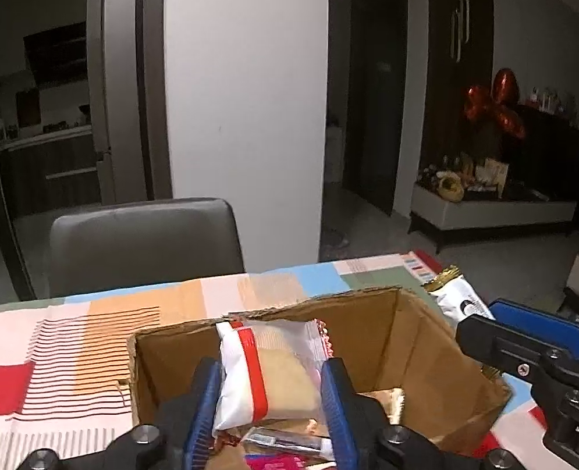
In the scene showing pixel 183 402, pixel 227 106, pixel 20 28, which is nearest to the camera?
pixel 183 402

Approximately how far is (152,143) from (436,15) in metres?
2.095

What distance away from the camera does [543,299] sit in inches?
71.87

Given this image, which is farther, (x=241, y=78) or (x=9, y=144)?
(x=9, y=144)

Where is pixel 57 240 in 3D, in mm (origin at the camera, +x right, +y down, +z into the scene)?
(-433, -1, 570)

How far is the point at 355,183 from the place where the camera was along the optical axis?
348.6cm

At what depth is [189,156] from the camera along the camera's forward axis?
1.246 metres

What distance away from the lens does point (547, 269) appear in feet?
7.236

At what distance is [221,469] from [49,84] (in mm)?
3732

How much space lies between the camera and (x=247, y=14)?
3.572 ft

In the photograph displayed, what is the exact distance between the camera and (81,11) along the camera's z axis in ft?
7.681

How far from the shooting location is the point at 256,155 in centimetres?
132.3

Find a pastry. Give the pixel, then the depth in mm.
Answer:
(260, 376), 105 mm

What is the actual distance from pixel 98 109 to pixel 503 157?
9.031ft

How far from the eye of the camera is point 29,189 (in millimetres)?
2667

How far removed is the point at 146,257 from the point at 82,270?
0.130m

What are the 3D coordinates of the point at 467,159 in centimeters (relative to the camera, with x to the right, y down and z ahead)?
(135.6, -60.8, 246.1)

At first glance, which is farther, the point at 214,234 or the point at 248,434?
the point at 214,234
